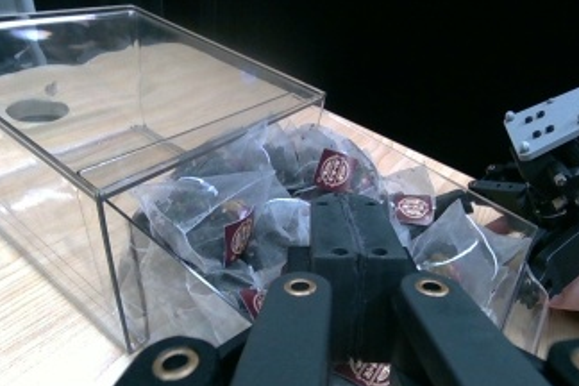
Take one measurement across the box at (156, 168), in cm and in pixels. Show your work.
Physical size ≈ 18.8 cm
Opposite edges: (72, 300), (231, 52)
Size in the image = √((231 - 72)² + (300 - 52)²) = 295 px
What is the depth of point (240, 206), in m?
0.155
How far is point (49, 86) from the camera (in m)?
0.280
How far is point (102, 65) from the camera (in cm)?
30.6
